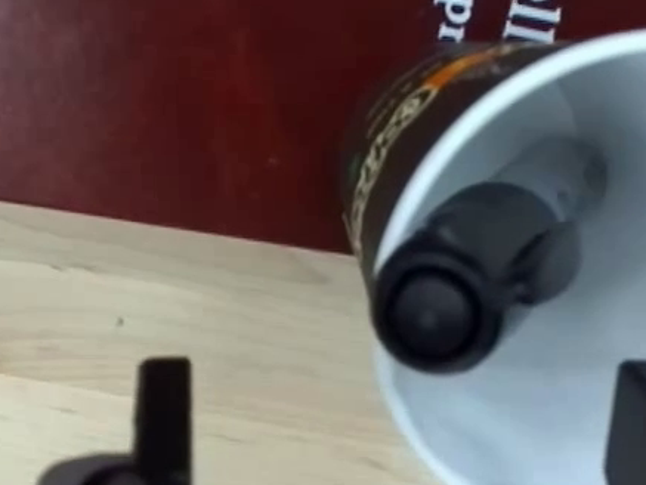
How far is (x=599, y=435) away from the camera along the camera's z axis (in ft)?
0.727

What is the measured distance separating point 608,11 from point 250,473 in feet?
0.569

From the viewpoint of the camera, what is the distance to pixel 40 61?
0.854 ft

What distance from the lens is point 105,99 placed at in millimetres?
266

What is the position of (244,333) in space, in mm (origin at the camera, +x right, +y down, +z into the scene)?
(-24, 28, 330)

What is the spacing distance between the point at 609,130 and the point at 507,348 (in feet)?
0.179

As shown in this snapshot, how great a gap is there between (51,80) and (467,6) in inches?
4.08

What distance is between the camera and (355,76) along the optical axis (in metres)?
0.275

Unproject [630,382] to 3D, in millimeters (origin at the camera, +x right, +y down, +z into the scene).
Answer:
(44, 21, 163)

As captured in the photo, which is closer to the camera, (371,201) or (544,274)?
(544,274)

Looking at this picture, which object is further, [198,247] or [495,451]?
[198,247]

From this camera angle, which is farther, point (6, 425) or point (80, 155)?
point (6, 425)

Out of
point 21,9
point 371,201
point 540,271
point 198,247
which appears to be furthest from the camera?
point 198,247

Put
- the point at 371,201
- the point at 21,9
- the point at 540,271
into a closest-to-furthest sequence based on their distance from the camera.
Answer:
the point at 540,271 → the point at 371,201 → the point at 21,9

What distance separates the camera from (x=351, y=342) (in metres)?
0.338

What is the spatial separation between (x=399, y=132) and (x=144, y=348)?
5.64 inches

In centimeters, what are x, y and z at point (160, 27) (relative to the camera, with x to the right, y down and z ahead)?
(-4.0, -5.2, 26.3)

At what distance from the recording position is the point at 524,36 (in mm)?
280

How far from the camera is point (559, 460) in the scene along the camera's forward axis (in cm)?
21.4

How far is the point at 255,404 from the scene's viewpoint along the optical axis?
1.110ft

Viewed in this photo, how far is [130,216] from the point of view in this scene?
276 millimetres

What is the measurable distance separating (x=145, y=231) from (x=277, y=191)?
0.054 metres

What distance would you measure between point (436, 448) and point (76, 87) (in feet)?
0.431
